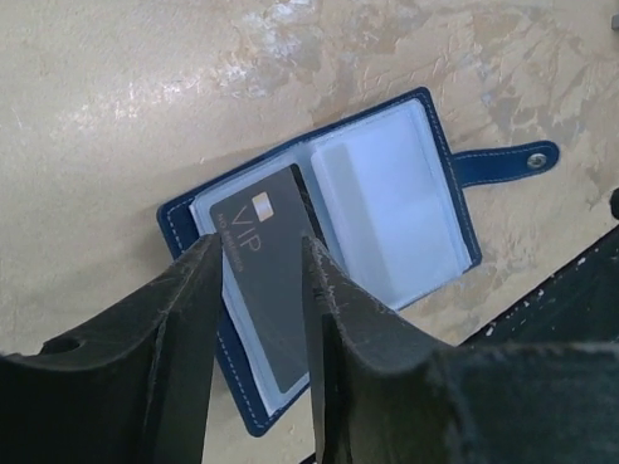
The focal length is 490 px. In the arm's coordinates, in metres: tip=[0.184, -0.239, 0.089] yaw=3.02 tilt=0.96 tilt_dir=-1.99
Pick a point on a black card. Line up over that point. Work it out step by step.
Black card: at (261, 221)
Where the gripper would land: (200, 229)
Offset right in the picture ≈ 0.022 m
Offset up in the picture ≈ 0.004 m
Picture right, in the arm's axes = (cos(yaw), sin(yaw)) = (cos(3.02), sin(3.02)) = (-0.993, 0.121)
Picture up, in the arm's axes = (-sin(yaw), cos(yaw)) = (-0.121, -0.993)
Move = offset right × picture right + offset up × picture up = 0.022 × (-0.993, 0.121) + 0.004 × (-0.121, -0.993) = (-0.022, -0.001) m
Target = tip + move = (0.184, -0.239) + (-0.022, -0.001) = (0.162, -0.240) m
Distance to move = √((-0.022)² + (-0.001)²) = 0.022 m
Lined up before the move (within 0.02 m)? 0.022 ≥ 0.02, so no
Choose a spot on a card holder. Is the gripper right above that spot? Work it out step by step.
Card holder: at (381, 174)
Where the gripper would land: (200, 229)
Offset right in the picture ≈ 0.083 m
Offset up in the picture ≈ 0.025 m
Picture right, in the arm's axes = (cos(yaw), sin(yaw)) = (cos(3.02), sin(3.02)) = (-0.993, 0.121)
Picture up, in the arm's axes = (-sin(yaw), cos(yaw)) = (-0.121, -0.993)
Move = offset right × picture right + offset up × picture up = 0.083 × (-0.993, 0.121) + 0.025 × (-0.121, -0.993) = (-0.085, -0.015) m
Target = tip + move = (0.184, -0.239) + (-0.085, -0.015) = (0.099, -0.254) m
Distance to move = √((-0.085)² + (-0.015)²) = 0.086 m
Lined up (within 0.02 m)? 0.086 ≥ 0.02, so no
